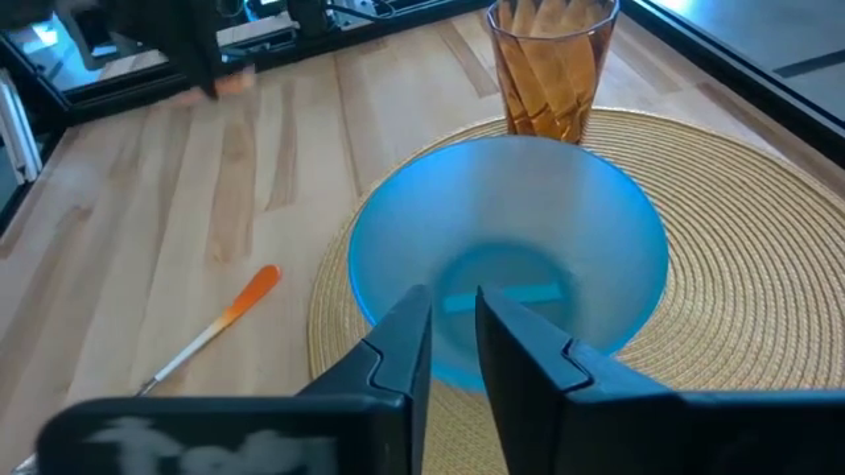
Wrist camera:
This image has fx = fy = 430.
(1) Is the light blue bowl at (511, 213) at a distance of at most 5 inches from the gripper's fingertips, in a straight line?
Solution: no
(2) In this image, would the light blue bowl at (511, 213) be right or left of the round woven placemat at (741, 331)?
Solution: left
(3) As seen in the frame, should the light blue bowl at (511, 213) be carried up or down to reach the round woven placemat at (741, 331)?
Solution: down
